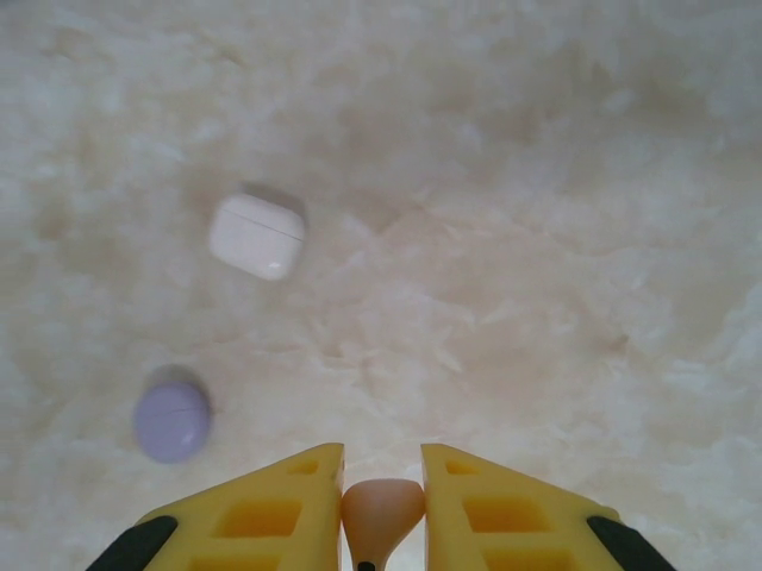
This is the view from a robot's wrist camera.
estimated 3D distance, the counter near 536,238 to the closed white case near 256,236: 160 mm
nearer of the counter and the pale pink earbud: The pale pink earbud
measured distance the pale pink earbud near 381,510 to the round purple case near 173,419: 231 mm
